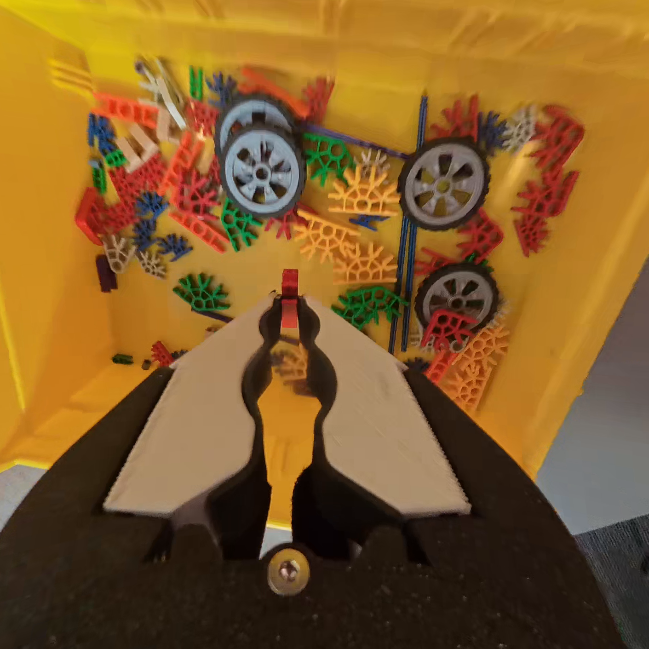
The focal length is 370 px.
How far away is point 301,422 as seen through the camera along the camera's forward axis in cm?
23.4

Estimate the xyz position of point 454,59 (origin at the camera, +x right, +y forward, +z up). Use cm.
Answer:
(5.0, 15.4, 10.4)

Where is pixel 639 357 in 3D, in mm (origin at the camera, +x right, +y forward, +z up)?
(194, 248, -22)

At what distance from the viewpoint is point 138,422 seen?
0.08 metres

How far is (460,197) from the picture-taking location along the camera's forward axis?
211 millimetres

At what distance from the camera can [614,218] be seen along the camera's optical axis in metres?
0.18

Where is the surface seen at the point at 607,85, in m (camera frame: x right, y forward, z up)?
(0.113, 0.164, 0.096)

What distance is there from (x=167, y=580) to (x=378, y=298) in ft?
0.63

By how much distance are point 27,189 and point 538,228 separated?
26.1 centimetres

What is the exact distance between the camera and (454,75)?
0.17 metres

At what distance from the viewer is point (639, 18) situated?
0.12m

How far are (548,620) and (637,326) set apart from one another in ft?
0.81

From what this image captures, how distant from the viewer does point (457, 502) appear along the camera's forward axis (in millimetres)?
67

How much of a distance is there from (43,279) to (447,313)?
22.0cm

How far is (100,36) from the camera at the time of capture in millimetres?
167

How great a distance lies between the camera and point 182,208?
20.7 cm
